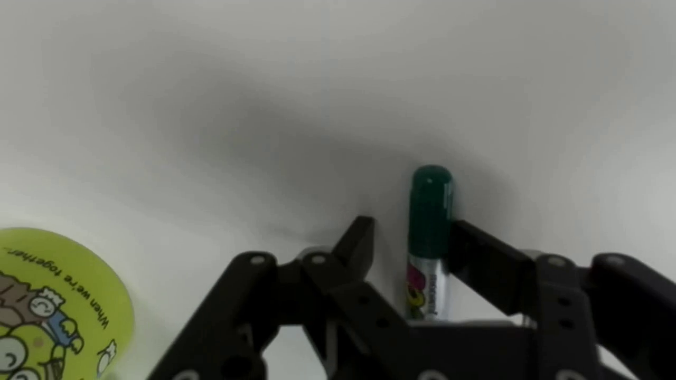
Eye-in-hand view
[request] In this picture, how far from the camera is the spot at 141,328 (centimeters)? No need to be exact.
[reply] Approximately 19 cm.
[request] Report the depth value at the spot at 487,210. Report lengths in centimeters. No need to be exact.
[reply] Approximately 16 cm.
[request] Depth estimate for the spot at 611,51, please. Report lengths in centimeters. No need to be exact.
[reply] Approximately 13 cm.
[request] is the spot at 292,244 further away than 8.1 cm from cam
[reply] Yes.
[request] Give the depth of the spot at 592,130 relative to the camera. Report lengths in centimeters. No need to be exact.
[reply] Approximately 15 cm.
